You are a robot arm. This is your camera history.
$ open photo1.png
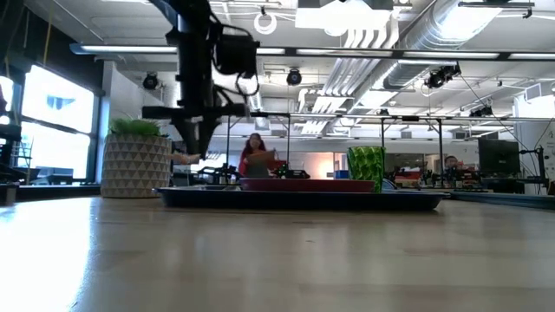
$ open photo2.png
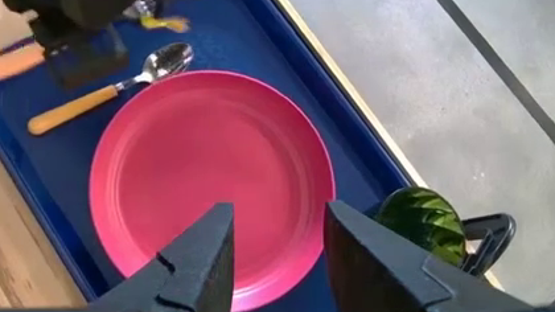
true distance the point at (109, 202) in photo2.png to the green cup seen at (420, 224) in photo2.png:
12 in.
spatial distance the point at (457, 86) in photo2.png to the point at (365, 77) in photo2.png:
16 in.
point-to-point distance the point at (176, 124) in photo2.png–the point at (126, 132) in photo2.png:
2 in.
